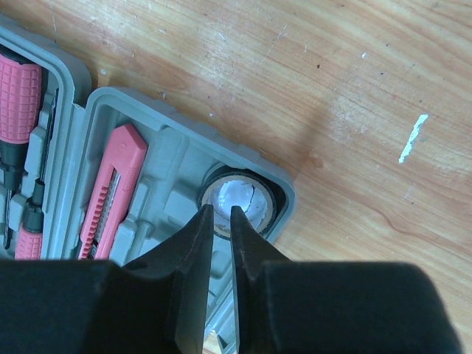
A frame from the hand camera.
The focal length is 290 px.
To push the pink cutter at (x=125, y=150) away from the screwdriver at (x=20, y=75), should I put my hand on the right or left side of the pink cutter at (x=125, y=150), as seen from the camera? Left
After exchanging the two side halves of this picture, would the left half contain the screwdriver at (x=20, y=75)? No
